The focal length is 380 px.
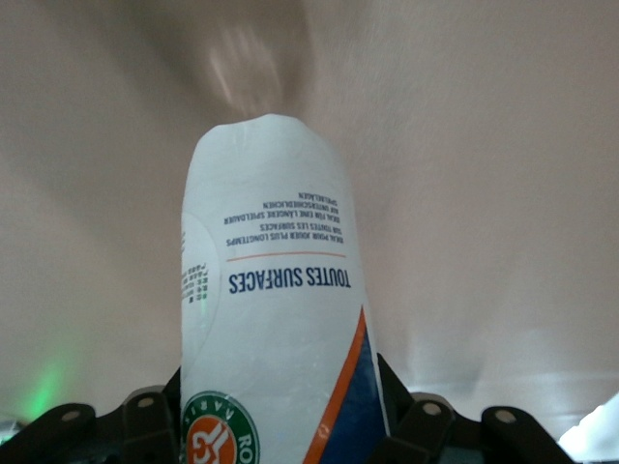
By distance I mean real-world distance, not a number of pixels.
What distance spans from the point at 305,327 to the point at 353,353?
1.7 centimetres

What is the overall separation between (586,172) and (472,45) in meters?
0.136

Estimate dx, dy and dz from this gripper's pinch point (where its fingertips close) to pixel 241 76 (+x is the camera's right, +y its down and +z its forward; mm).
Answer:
(-28, -148, 37)

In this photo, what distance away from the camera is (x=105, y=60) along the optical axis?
7.58 inches

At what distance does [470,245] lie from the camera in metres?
0.311

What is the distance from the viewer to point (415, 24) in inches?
7.23

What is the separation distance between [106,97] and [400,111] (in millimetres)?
167

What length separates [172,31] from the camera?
0.601ft

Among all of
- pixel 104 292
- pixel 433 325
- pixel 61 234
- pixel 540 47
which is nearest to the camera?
pixel 540 47

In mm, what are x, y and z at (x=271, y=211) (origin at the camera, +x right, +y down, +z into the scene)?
(-13, -8, 116)

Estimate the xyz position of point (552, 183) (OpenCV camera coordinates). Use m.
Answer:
(0.170, -0.038, 0.263)

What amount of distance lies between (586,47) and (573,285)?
0.819 feet

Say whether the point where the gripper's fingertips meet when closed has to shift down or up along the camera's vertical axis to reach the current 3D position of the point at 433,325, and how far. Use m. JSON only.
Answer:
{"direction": "down", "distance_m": 0.036}

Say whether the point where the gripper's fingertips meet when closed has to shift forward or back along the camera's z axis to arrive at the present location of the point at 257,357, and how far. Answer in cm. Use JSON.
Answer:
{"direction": "back", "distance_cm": 6.3}

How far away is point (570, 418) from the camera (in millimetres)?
711

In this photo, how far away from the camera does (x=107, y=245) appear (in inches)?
11.78

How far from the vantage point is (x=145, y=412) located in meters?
0.107

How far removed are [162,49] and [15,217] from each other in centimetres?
18.6

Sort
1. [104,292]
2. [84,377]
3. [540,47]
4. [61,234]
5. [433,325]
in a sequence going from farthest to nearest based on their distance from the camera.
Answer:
[84,377], [433,325], [104,292], [61,234], [540,47]

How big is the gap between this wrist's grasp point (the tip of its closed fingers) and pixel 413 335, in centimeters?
29.8

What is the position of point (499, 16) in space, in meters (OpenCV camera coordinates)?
(0.092, -0.107, 0.182)

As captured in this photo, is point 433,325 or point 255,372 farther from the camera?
point 433,325

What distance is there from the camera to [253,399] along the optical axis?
97mm

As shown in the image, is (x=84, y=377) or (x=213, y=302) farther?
(x=84, y=377)

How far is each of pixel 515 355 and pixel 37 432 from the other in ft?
1.702

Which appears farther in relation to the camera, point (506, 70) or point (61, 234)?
point (61, 234)

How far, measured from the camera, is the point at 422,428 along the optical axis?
101 millimetres
